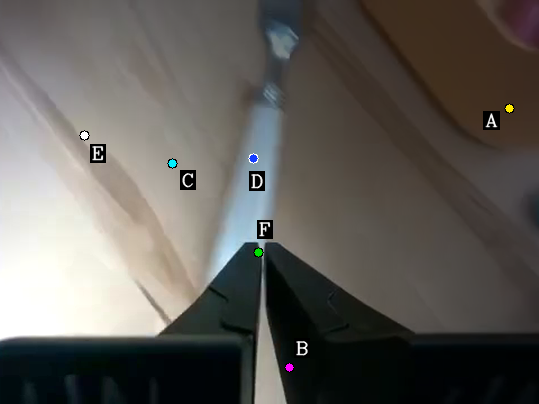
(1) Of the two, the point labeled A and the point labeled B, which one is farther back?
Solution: the point labeled A
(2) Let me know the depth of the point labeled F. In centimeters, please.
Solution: 9.9 cm
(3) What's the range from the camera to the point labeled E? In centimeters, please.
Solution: 14.2 cm
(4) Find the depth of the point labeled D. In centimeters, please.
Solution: 14.5 cm
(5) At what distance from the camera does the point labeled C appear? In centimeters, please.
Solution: 14.4 cm
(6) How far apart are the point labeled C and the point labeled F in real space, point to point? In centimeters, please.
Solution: 6.4 cm
